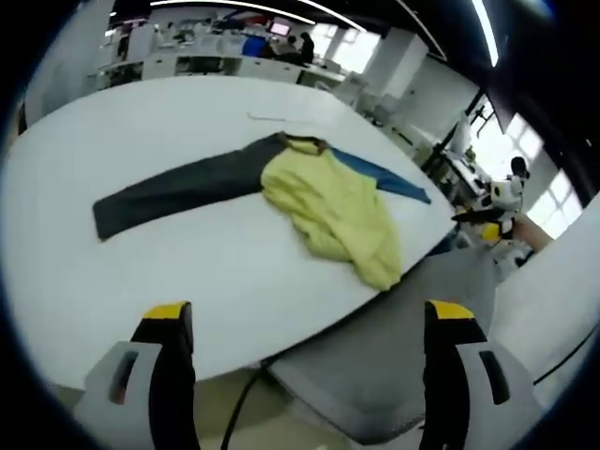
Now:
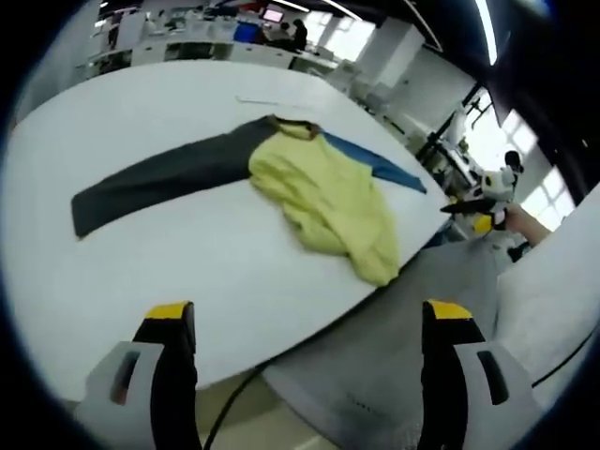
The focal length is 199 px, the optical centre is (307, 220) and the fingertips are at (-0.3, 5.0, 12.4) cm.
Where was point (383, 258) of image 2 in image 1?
[386, 265]
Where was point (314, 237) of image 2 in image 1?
[321, 245]
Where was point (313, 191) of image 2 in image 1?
[321, 203]
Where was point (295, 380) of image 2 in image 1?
[302, 374]
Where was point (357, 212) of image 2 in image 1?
[362, 222]
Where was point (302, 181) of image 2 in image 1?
[310, 194]
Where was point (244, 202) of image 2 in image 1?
[255, 214]
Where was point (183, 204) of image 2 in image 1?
[199, 215]
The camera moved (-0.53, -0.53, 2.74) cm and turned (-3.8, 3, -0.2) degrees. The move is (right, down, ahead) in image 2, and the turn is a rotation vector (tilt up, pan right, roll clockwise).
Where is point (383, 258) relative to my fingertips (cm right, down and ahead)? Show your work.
Match in image 1: (386, 265)
Lens distortion: too large to triangulate
Depth ≈ 31.7 cm
Right of the camera ≈ 12.9 cm
Down from the camera ≈ 6.4 cm
Offset = (right, down, depth) − fingertips = (12.9, 6.4, 31.7) − (-0.3, 5.0, 12.4) = (13.2, 1.4, 19.3) cm
Between the fingers? no
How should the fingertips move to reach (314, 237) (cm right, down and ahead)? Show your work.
Match in image 1: (321, 245)
Lens distortion: small
With the camera's turn undone = (321, 245) rotated by (3.8, -3, 0.2) degrees = (310, 232)
Disparity in y = 232 − 237 = -5 px, too small to triangulate
Depth ≈ 27.4 cm
Right of the camera = (x − centre x) × depth ÷ focal length = (314 − 307) × 27.4 ÷ 199 = 1.0 cm
Down from the camera = (y − centre y) × depth ÷ focal length = (237 − 220) × 27.4 ÷ 199 = 2.3 cm
Offset = (right, down, depth) − fingertips = (1.0, 2.3, 27.4) − (-0.3, 5.0, 12.4) = (1.3, -2.7, 15.0) cm
Between the fingers? no
